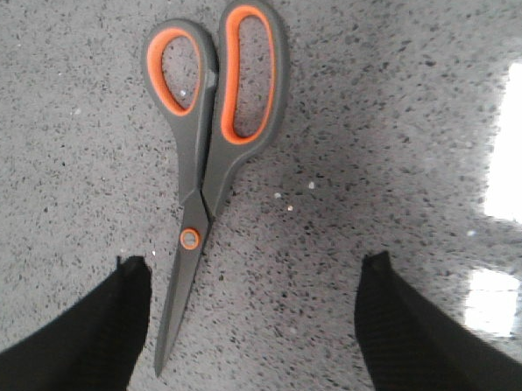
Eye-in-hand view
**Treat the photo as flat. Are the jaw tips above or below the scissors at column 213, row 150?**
below

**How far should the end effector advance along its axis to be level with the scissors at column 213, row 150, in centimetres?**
roughly 10.4 centimetres

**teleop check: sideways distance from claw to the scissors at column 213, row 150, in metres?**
0.019 metres left

